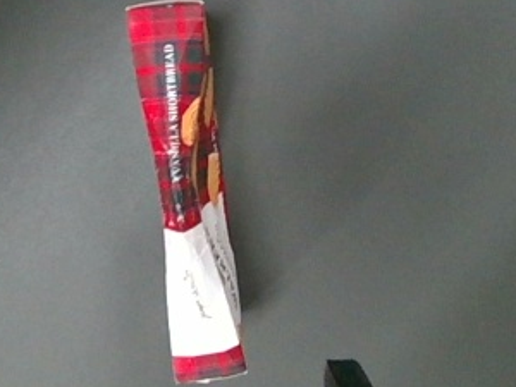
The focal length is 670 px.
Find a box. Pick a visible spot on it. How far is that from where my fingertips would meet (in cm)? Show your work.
Where the fingertips would meet: at (124, 369), depth: about 16.3 cm
Box: at (190, 191), depth: about 35.7 cm
Ahead = object depth - fingertip depth = 35.7 - 16.3 = 19.4 cm
Right of the fingertips: about 2.1 cm
Down from the fingertips: about -3.3 cm
Straight-line distance = sqrt(ahead^2 + right^2 + down^2) = sqrt(19.4^2 + 2.1^2 + (-3.3)^2) = 19.8 cm
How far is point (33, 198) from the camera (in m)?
0.465
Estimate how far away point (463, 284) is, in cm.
46.6
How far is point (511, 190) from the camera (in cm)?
45.6
